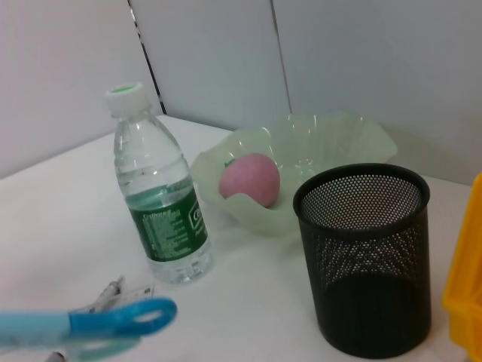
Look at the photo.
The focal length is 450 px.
how wide the bottle is? Measure in mm. Answer in JSON.
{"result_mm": 58}
Give me the longest visible dimension of the bottle. Measure in mm. Answer in JSON.
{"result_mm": 178}
What distance is there between the bottle at (160, 204) and the pale green fruit plate at (330, 139)? Measure in mm. Answer in JSON.
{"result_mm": 247}
Of the bottle and the pale green fruit plate, which sits deeper in the scene? Answer in JSON.
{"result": "pale green fruit plate"}
